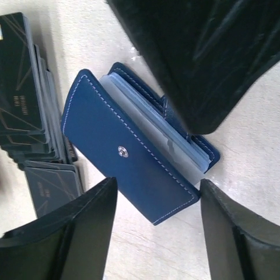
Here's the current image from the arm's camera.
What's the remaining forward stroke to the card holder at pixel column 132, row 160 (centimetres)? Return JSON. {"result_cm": 1.9}
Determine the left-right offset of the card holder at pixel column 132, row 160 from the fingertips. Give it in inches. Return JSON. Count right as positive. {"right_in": -0.7}
